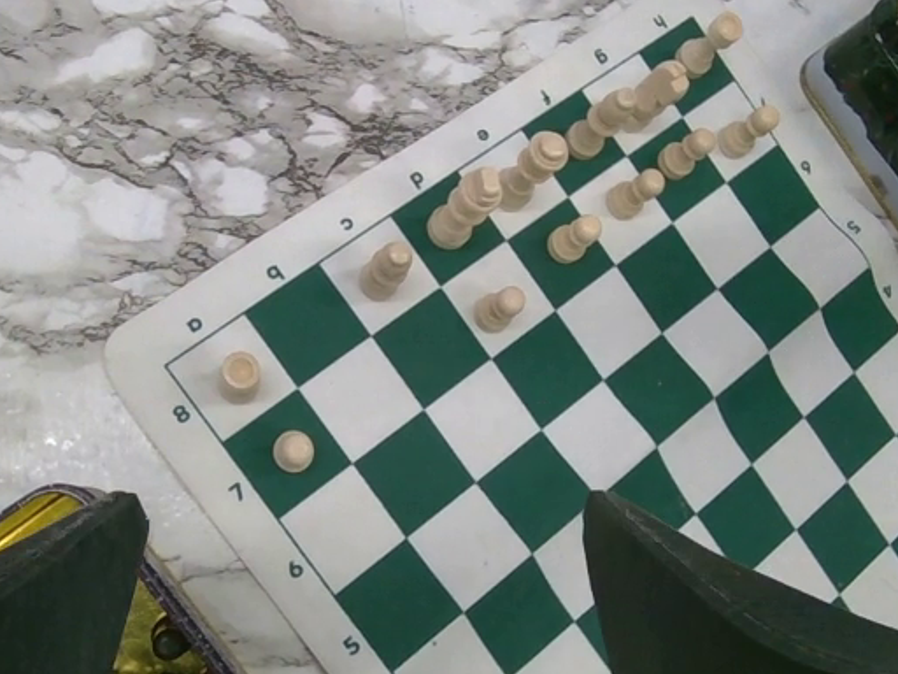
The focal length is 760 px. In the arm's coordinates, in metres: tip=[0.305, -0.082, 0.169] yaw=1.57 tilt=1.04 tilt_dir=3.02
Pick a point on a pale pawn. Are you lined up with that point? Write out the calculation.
Pale pawn: at (542, 157)
Where the gripper would land if lowered vertically: (292, 520)
Error right in the picture: about 0.087 m
Error up in the picture: about 0.135 m
Picture right, in the arm's axes = (cos(yaw), sin(yaw)) = (cos(1.57), sin(1.57)) = (0.001, 1.000)
Picture up, in the arm's axes = (-sin(yaw), cos(yaw)) = (-1.000, 0.001)
Move = error right * picture right + error up * picture up = 0.087 * (0.001, 1.000) + 0.135 * (-1.000, 0.001) = (-0.135, 0.087) m
Target = tip + move = (0.305, -0.082) + (-0.135, 0.087) = (0.170, 0.005) m
Length of the move = sqrt((-0.135)^2 + 0.087^2) = 0.161 m
Lined up (within 0.02 m)? 0.161 >= 0.02, so no
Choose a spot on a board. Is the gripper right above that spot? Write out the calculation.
Board: at (723, 376)
Where the gripper would land if lowered vertically: (292, 520)
Error right in the picture: about 0.193 m
Error up in the picture: about 0.064 m
Picture right, in the arm's axes = (cos(yaw), sin(yaw)) = (cos(1.57), sin(1.57)) = (0.001, 1.000)
Picture up, in the arm's axes = (-sin(yaw), cos(yaw)) = (-1.000, 0.001)
Move = error right * picture right + error up * picture up = 0.193 * (0.001, 1.000) + 0.064 * (-1.000, 0.001) = (-0.064, 0.193) m
Target = tip + move = (0.305, -0.082) + (-0.064, 0.193) = (0.241, 0.111) m
Length of the move = sqrt((-0.064)^2 + 0.193^2) = 0.203 m
Lined up (within 0.02 m)? 0.203 >= 0.02, so no
